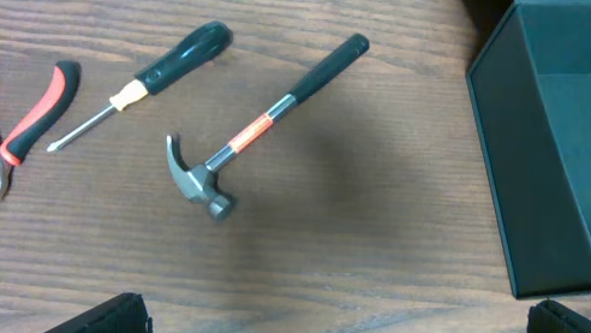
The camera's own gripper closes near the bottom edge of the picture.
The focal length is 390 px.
Operator: In which direction and by how much should the end effector translate sideways to align with the hammer @ (195, 179), in inches?
Robot: left: 3.7 inches
Operator: What advance is still needed to bring the fingertips level with the hammer @ (195, 179), in inches?
Robot: 6.2 inches
